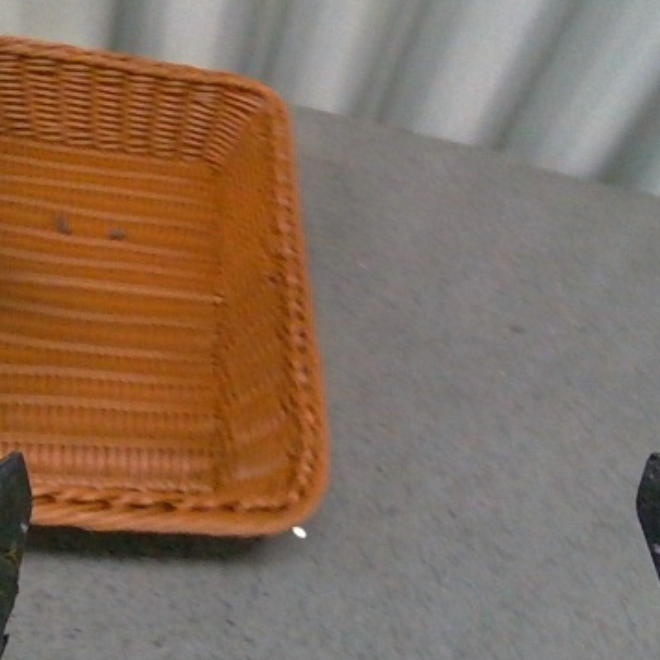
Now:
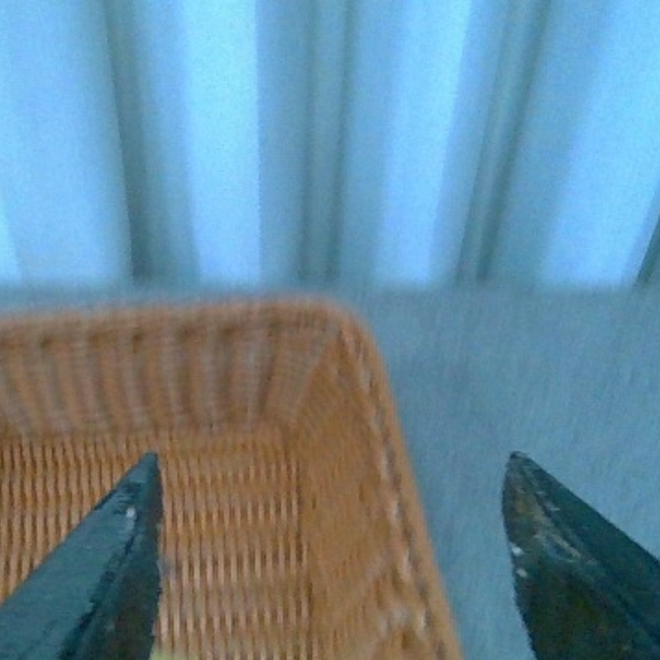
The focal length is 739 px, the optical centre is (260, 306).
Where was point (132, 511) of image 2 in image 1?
on the gripper
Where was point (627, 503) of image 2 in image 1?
[430, 259]
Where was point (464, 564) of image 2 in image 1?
[317, 266]
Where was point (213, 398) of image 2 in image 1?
[167, 134]
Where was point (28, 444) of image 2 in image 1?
[27, 139]
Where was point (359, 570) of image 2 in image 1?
[252, 231]
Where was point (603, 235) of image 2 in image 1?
[465, 99]
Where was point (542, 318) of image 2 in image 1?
[408, 150]
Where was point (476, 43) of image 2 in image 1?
out of view
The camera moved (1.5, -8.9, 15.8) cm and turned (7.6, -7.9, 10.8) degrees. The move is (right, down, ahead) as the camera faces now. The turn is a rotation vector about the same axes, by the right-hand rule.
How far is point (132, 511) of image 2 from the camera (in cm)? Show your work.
Match in image 1: it moves with the camera, so can't triangulate
Estimated depth ~ 8.4 cm
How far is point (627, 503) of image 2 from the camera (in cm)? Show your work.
Match in image 1: (430, 259)
Lens distortion: small
Without the rotation = (430, 259) rotated by (-7.6, 7.9, -10.8) degrees = (537, 315)
Disparity in y = 315 - 503 = -188 px
Pixels from centre = 315 - 306 = 9 px
Depth = (focal length * move down - pixels from centre * move ahead) / disparity = (739 * (-8.9) - 9 * 15.8) / (-188) = (-6577.1 - 142.2) / (-188) = -6719.3 / (-188) = 35.7 cm
